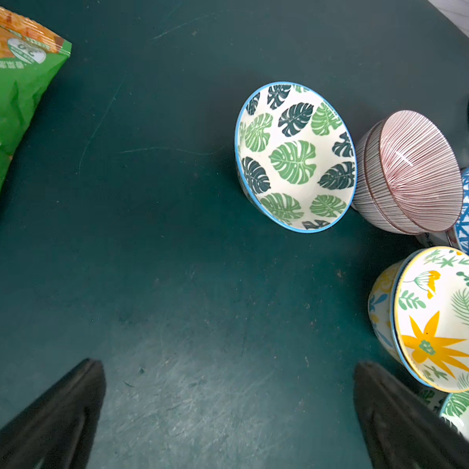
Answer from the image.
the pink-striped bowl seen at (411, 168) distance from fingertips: 0.303 m
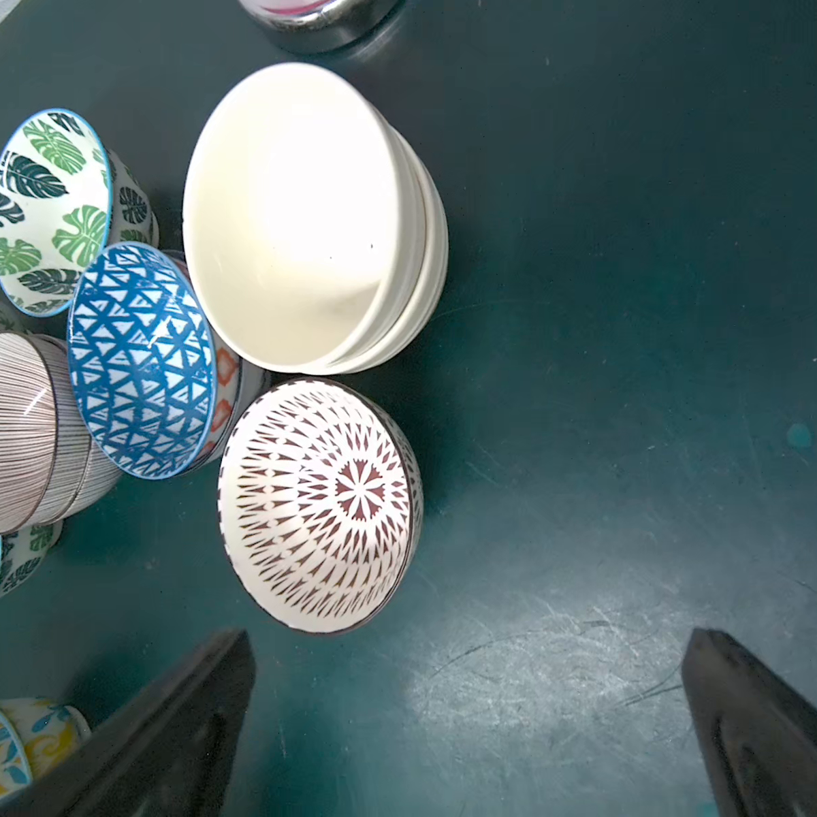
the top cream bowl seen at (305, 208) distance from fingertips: 0.223 m
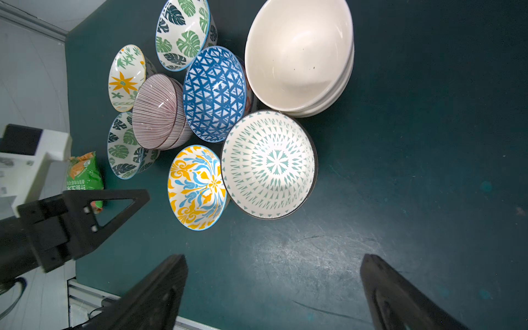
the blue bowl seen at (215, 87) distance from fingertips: 0.272 m
